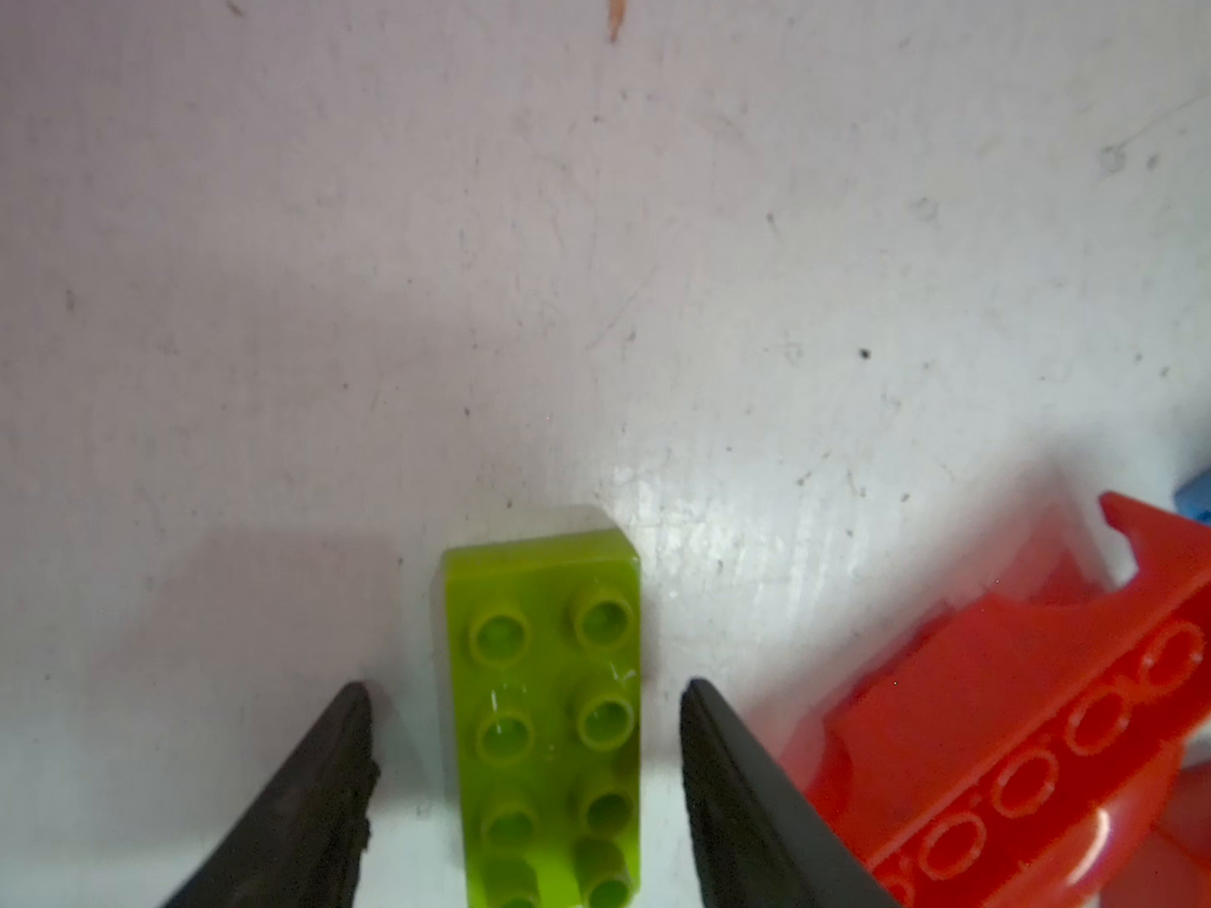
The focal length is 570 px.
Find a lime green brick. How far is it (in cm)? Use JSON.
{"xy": [546, 711], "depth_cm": 9.1}
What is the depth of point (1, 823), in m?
0.09
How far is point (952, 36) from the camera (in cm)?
9.1
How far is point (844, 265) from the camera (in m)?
0.10
